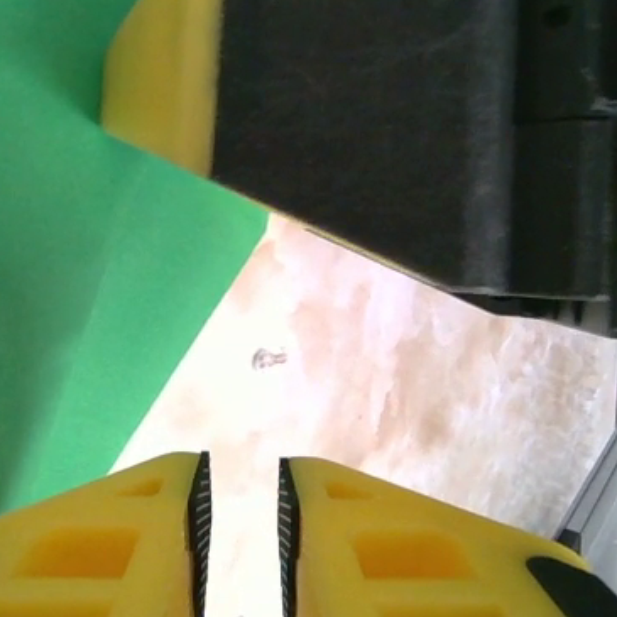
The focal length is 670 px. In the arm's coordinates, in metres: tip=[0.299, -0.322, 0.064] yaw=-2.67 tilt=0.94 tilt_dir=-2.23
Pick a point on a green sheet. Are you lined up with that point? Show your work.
Green sheet: at (31, 271)
Going straight down, the gripper lands at: (44, 409)
Error right in the image ~ -0.002 m
Error up in the image ~ 0.026 m
Image right, in the arm's axes = (cos(yaw), sin(yaw)) = (cos(-2.67), sin(-2.67)) = (-0.891, -0.454)
Image up, in the arm's axes = (-sin(yaw), cos(yaw)) = (0.454, -0.891)
Move = error right * image right + error up * image up = -0.002 * (-0.891, -0.454) + 0.026 * (0.454, -0.891) = (0.014, -0.022) m
Goal = tip + move = (0.299, -0.322) + (0.014, -0.022) = (0.313, -0.344) m
Distance to move = sqrt(0.014**2 + (-0.022)**2) = 0.026 m
Lined up (within 0.02 m)? 0.026 >= 0.02, so no
